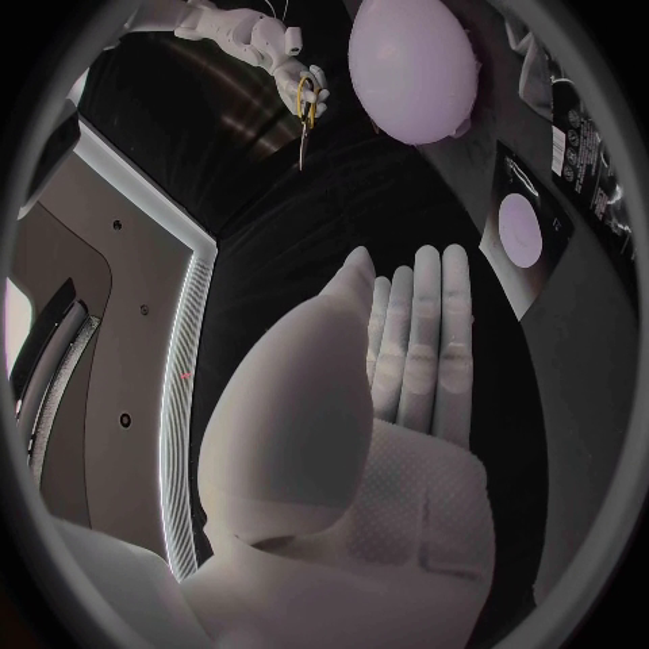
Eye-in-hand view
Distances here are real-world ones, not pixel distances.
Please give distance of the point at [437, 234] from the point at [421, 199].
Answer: Around 17.3 centimeters, point to point.
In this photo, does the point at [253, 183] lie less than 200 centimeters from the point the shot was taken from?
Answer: yes
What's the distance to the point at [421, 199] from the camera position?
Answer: The point at [421, 199] sits about 65.2 centimeters away.
